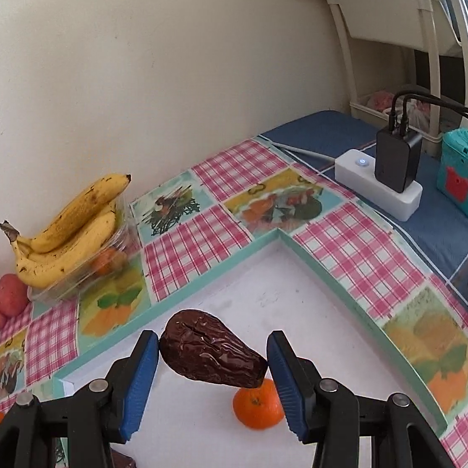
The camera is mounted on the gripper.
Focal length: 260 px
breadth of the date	28 millimeters
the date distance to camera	111 millimeters
